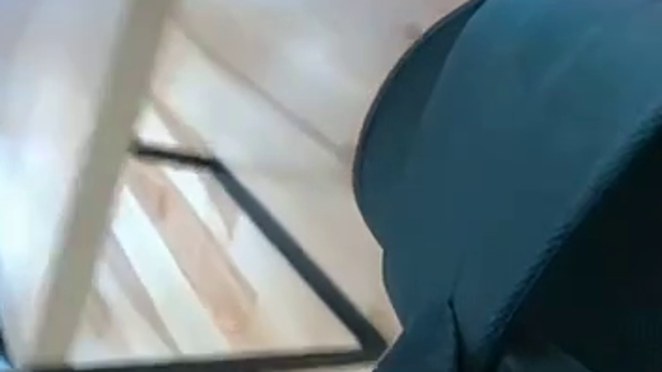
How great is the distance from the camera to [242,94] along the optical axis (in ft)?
1.34

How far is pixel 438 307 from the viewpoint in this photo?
10.1 centimetres

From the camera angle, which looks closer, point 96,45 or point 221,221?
point 96,45

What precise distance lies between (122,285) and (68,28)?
0.37 metres

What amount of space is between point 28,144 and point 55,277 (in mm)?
51

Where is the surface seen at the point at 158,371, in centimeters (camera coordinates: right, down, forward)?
(-5.8, 6.3, 21.3)

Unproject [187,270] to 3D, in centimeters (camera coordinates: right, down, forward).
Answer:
(-9.7, 5.9, 43.9)

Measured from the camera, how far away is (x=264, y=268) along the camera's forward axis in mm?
365

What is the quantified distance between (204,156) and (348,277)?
6.74 inches

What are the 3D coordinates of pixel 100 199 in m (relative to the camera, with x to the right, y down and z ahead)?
(-0.064, 0.004, 0.183)

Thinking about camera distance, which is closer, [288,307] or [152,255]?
[288,307]

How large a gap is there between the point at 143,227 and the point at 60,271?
0.33 meters

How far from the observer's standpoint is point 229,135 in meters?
0.41

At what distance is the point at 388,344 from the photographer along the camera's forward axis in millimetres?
277

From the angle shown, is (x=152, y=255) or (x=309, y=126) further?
(x=152, y=255)

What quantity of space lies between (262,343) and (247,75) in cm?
16.8

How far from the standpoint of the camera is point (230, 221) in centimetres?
40.0

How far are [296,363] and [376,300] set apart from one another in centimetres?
5.7

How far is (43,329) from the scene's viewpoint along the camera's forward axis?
7.49 inches

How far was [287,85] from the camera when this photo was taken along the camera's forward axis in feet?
1.21

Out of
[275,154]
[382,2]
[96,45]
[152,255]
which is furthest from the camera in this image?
[152,255]

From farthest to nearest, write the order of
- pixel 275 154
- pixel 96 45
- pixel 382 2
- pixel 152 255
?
pixel 152 255 > pixel 275 154 > pixel 382 2 > pixel 96 45

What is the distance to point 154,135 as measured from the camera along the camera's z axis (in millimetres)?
508
